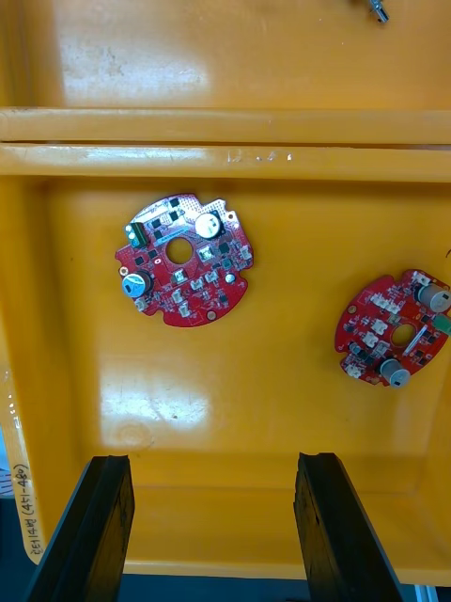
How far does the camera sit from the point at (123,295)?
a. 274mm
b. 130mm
a.
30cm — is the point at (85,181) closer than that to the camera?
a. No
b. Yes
b.
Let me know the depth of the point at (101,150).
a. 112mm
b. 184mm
b.
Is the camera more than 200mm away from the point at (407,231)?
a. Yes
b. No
a.
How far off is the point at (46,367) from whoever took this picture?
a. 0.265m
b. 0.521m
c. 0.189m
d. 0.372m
a.
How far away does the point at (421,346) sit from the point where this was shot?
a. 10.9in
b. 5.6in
a.
